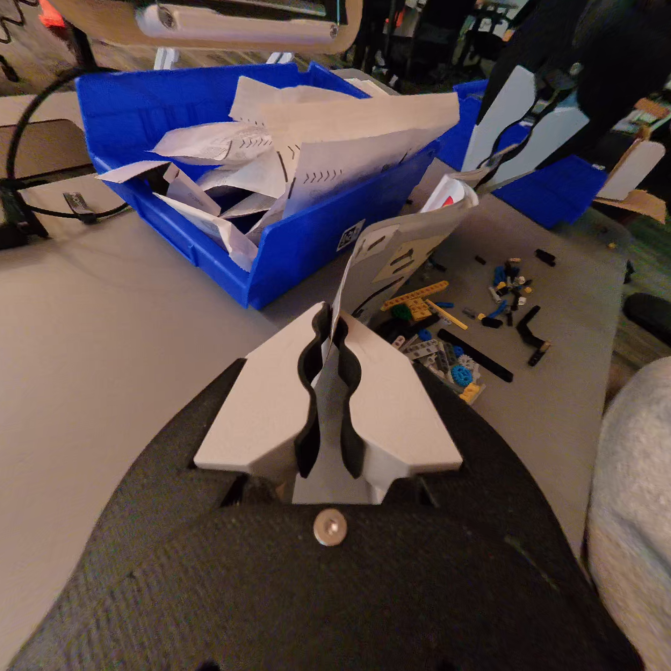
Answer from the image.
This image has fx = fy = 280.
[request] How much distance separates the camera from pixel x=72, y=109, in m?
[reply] Roughly 0.360m.
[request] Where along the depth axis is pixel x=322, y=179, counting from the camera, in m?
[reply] Roughly 0.203m.
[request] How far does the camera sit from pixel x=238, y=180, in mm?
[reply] Roughly 233mm.
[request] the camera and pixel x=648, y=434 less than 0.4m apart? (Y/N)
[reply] Y.
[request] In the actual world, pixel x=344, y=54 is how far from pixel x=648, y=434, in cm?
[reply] Roughly 420.9cm.
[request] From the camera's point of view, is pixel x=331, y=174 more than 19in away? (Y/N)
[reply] N.
